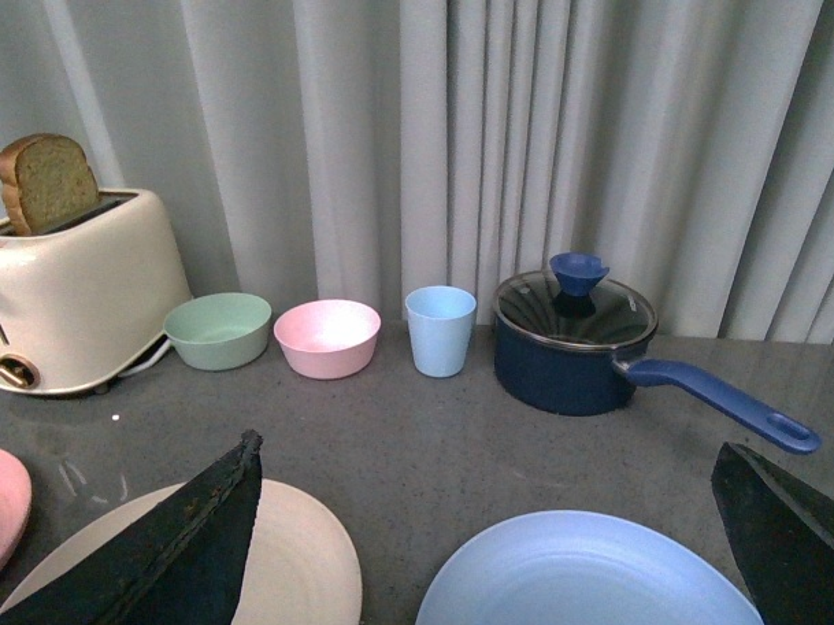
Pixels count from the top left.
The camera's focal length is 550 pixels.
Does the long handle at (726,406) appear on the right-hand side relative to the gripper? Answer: Yes
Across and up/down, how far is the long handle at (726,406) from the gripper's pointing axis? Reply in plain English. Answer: The sideways and vertical offset from the gripper's axis to the long handle at (726,406) is 8.8 in right and 7.8 in down.
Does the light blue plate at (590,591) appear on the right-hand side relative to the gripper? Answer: Yes
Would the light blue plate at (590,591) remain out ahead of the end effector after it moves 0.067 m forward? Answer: Yes
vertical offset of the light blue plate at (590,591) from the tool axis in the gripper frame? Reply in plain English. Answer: In the end effector's frame, the vertical correction needed to align with the light blue plate at (590,591) is 10.7 in down.
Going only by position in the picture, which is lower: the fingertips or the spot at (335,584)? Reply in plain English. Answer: In the picture, the spot at (335,584) appears lower than the fingertips.
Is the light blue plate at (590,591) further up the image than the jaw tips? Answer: No.
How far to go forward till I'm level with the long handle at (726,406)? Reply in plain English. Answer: The along-axis distance from the fingertips to the long handle at (726,406) works out to 10.9 in.
